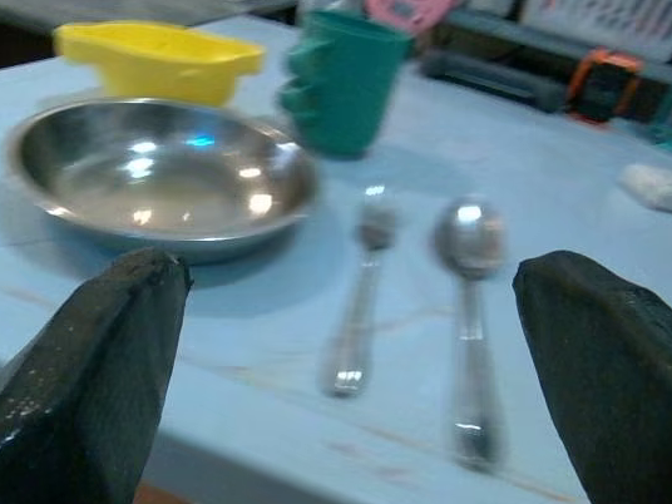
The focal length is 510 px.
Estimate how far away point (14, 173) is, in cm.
21.4
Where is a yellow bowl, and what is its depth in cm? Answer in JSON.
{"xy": [141, 58], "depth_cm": 31.1}
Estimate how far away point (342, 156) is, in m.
0.39
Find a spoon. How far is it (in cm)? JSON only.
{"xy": [469, 235], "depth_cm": 28.2}
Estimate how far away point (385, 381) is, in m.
0.20
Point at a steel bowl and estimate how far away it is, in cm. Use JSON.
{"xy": [202, 183], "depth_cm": 29.4}
